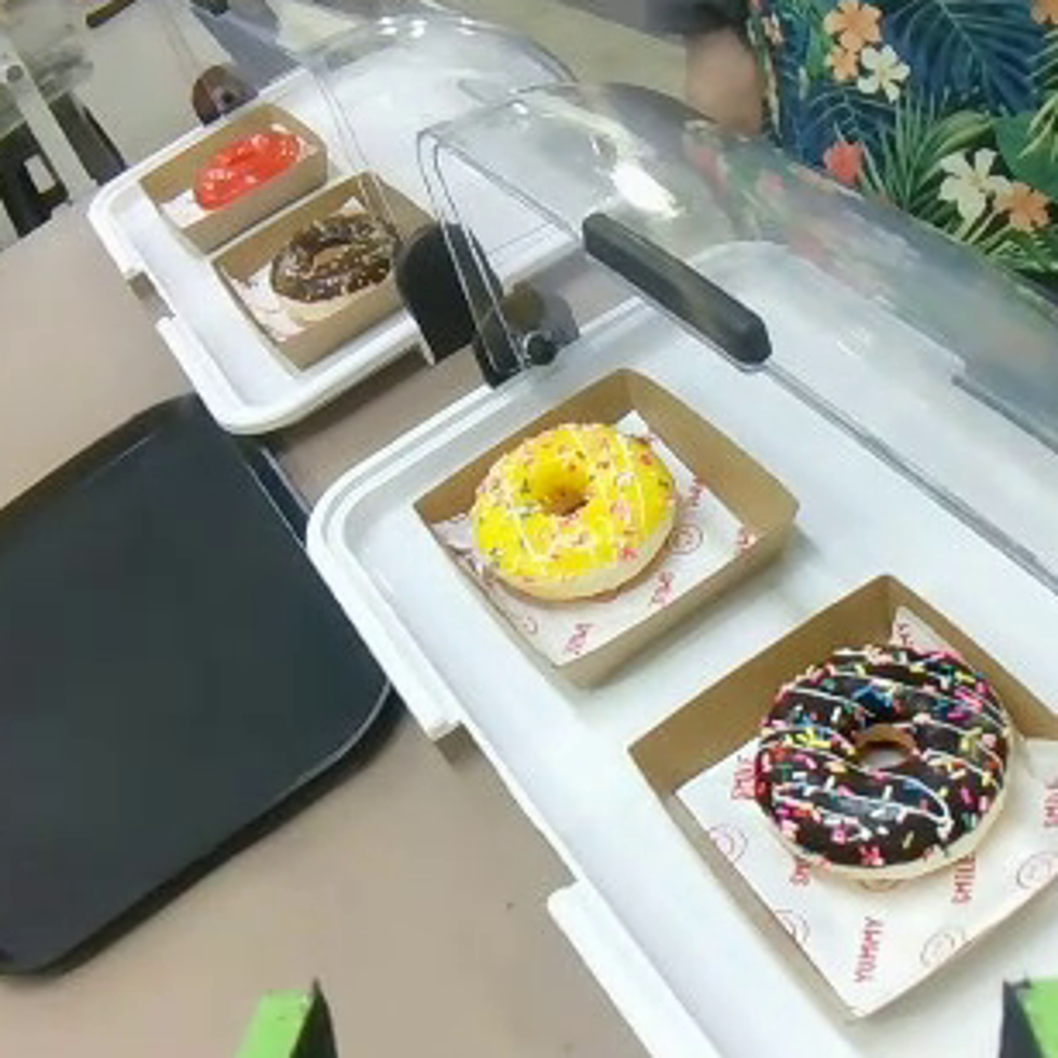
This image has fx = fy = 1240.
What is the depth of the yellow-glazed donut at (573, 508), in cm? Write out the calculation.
Real size ≈ 9.3 cm
Edge pixels: (473, 511), (673, 511)
Size in the image = 673 - 473 = 200 px
Distance = focal length * real size / size in the image = 1240 * 9.3 / 200 = 57.7 cm
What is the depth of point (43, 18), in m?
2.939
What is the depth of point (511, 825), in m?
0.504
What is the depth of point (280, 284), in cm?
75.3
